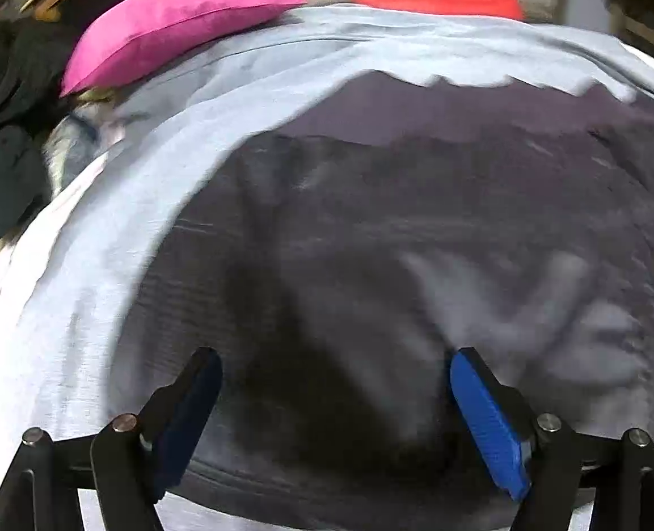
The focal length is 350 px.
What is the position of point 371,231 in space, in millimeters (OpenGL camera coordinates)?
(20, 15, -155)

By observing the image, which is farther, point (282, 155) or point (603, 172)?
point (282, 155)

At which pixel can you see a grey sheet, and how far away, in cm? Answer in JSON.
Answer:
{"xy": [69, 266], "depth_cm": 29.6}

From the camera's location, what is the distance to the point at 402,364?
11.5 centimetres

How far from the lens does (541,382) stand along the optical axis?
0.328ft

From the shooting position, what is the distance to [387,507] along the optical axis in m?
0.094

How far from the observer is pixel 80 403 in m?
0.194

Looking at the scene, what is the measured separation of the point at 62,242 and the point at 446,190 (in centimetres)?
43.4

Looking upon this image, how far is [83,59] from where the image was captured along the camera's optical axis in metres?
0.354

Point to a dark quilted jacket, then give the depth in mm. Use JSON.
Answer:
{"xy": [448, 239], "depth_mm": 140}

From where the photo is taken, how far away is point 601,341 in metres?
0.097

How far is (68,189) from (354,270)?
20.77 inches

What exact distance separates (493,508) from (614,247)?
11.6cm

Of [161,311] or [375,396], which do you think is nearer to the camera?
[375,396]

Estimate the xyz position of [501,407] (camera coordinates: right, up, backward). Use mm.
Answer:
(44, -36, -75)

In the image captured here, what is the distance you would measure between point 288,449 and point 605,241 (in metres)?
0.152

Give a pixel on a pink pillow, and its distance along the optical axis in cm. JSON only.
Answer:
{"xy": [177, 22], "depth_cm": 38.2}

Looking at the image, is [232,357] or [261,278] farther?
[261,278]

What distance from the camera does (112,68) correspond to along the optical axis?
1.266 feet

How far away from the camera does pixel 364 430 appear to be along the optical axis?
10.6 cm
